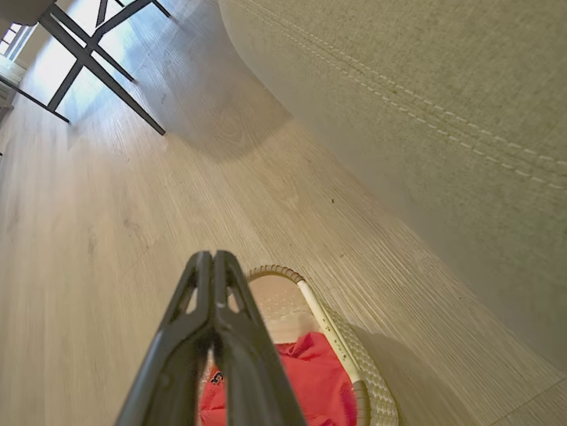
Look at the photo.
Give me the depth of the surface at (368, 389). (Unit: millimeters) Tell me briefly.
341 millimetres from the camera.
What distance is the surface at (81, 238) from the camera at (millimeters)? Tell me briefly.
That's 1118 millimetres.
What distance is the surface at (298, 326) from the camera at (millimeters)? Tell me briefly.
Its depth is about 497 millimetres.
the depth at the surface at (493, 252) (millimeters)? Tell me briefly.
Around 220 millimetres.
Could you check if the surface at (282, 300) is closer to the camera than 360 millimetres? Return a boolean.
False
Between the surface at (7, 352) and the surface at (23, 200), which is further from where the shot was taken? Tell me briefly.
Looks like the surface at (23, 200).
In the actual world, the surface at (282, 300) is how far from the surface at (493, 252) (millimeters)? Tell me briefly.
Roughly 287 millimetres in a straight line.
